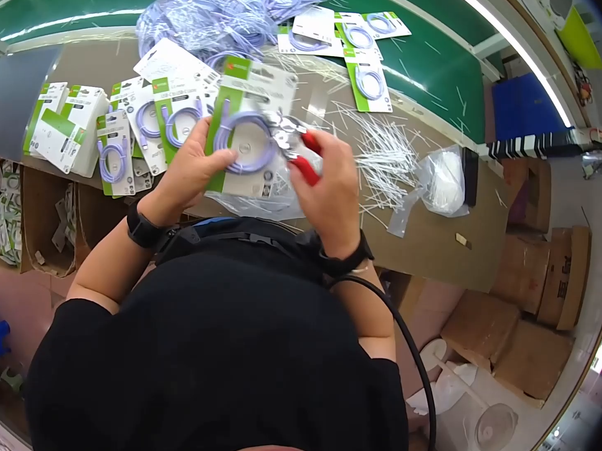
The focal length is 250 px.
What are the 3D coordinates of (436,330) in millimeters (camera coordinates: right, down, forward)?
(973, 716, 1478)

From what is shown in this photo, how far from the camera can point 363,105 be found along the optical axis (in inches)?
21.49

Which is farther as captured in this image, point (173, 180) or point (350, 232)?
point (350, 232)

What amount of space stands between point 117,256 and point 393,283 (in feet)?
3.952

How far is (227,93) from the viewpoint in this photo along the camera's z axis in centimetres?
27.1

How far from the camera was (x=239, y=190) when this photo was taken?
325 mm

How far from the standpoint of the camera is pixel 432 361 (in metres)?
1.512

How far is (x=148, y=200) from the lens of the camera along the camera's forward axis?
25.2 centimetres

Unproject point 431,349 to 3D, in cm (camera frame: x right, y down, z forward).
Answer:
(98.7, 88.6, 151.4)

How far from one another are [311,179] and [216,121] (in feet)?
0.443

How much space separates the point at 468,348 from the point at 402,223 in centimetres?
152.3

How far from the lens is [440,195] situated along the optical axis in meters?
0.607

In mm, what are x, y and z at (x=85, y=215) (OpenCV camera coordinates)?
(-762, -37, 662)

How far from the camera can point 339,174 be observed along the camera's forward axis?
0.263m

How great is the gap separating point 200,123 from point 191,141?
2.6 centimetres

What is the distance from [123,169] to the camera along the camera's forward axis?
0.401m

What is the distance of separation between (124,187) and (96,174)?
12.0 cm

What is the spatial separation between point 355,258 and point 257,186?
158 millimetres

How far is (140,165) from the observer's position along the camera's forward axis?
432 millimetres
